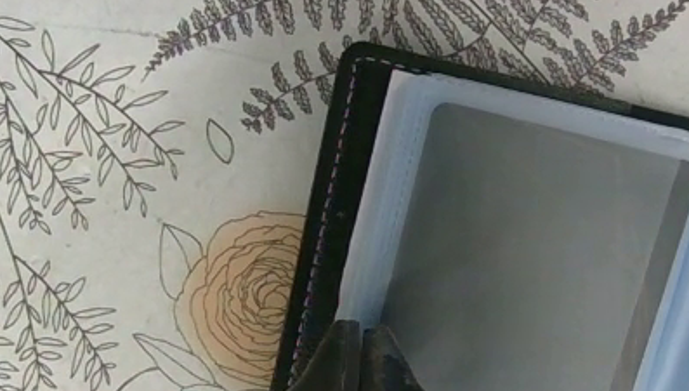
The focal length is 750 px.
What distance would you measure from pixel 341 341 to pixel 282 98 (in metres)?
0.054

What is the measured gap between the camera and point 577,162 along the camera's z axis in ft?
0.502

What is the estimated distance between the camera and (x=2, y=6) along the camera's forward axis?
0.154 m

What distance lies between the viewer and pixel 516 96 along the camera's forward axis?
0.152m

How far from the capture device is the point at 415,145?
15.2 centimetres

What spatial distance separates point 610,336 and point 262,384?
0.246 feet

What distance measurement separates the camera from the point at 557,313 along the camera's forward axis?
0.513 feet

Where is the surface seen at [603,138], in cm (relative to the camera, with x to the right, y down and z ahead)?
(5.3, -1.2, 15.2)

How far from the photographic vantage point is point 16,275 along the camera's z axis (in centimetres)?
15.9

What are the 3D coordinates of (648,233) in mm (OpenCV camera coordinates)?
(63, 8, 154)

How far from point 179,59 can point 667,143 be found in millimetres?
101

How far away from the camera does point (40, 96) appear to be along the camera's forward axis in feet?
0.511

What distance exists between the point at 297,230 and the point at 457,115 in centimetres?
4.0

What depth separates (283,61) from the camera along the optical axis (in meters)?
0.155

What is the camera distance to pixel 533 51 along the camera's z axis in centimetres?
15.4

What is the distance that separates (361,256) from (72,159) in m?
0.063

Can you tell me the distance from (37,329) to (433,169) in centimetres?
9.0

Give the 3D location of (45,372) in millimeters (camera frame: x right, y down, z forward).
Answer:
(-64, 38, 161)
